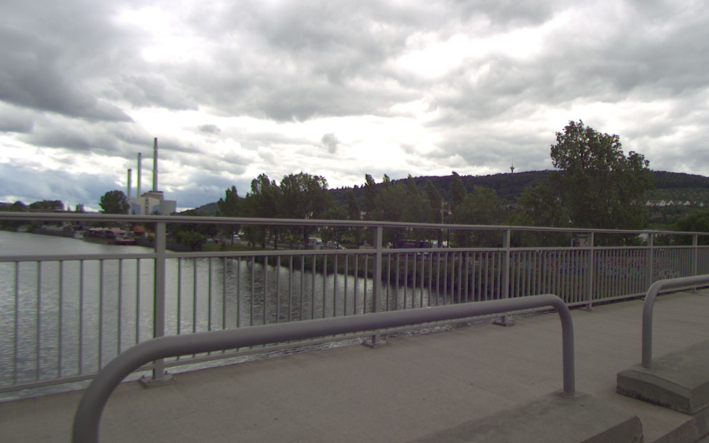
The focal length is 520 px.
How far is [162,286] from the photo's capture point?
14.0 feet

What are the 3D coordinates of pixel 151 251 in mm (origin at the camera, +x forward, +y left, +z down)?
(4330, 1620, 236)

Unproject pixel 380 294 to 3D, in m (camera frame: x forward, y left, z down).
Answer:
(5.63, -0.30, 0.77)

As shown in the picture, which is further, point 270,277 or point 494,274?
point 494,274

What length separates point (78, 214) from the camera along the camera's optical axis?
400cm

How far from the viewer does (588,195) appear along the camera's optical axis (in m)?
76.1

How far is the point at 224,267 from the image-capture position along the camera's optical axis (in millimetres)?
4583

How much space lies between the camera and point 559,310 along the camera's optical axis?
7812 mm

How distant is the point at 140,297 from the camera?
4267 mm

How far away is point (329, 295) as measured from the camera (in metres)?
5.27

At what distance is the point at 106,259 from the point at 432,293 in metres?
3.47

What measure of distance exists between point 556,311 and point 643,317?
1275mm

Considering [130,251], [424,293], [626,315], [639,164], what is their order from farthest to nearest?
[639,164]
[626,315]
[424,293]
[130,251]

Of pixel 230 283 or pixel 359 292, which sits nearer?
pixel 230 283

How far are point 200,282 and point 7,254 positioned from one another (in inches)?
52.6

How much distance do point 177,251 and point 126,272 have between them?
0.41 meters

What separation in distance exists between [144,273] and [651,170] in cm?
8547

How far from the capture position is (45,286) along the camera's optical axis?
12.8 ft

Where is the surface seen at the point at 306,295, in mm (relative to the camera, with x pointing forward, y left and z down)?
(5085, 457, 694)

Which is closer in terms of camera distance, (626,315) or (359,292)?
(359,292)

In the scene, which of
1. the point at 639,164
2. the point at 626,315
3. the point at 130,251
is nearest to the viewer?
the point at 130,251

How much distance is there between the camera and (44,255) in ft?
12.8

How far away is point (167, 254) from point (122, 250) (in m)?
0.33
